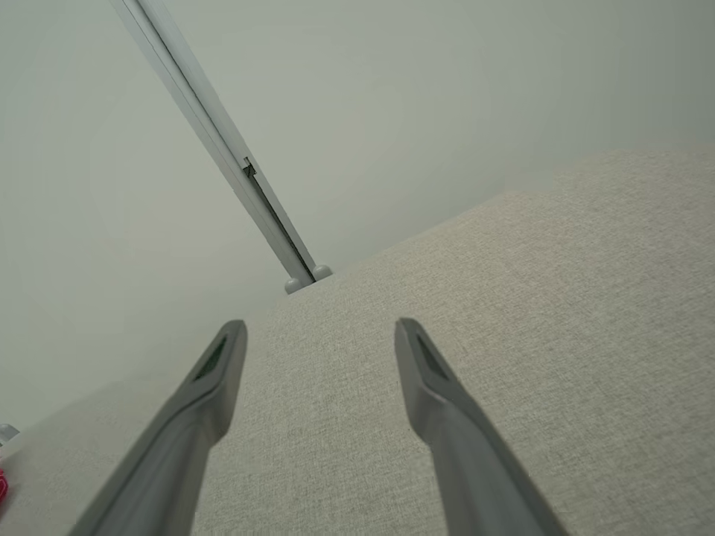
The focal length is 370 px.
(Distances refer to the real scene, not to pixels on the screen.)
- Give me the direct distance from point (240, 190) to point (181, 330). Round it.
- 38 cm
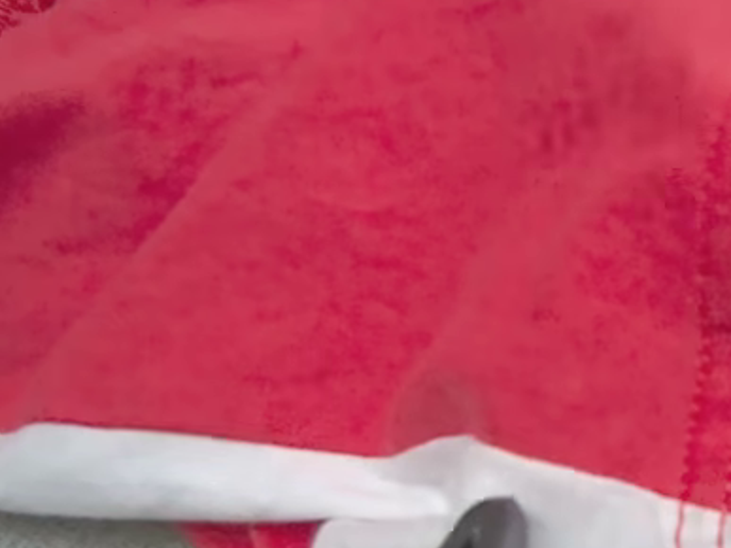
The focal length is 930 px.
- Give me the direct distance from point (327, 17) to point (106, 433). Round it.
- 7 cm
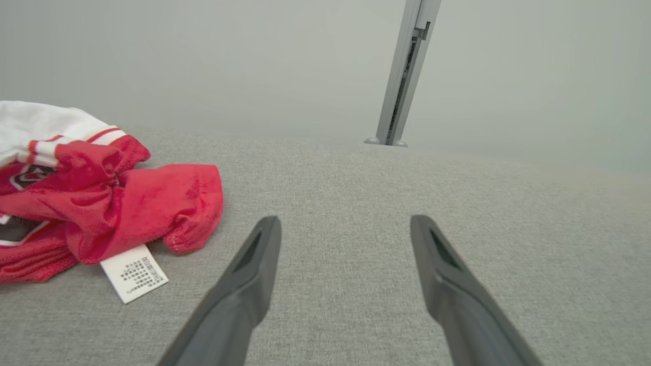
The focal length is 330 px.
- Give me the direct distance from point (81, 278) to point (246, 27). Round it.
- 59 cm
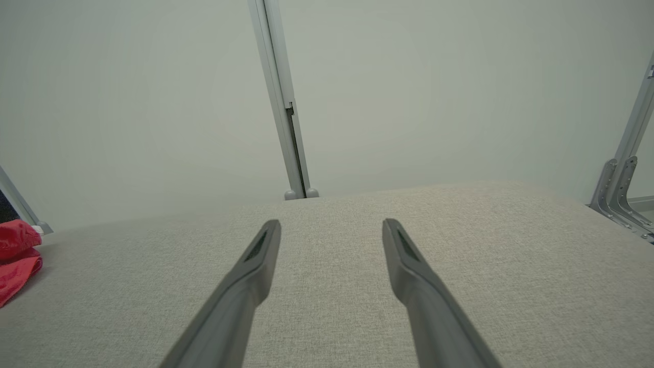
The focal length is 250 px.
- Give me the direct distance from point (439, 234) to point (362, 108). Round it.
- 49 cm
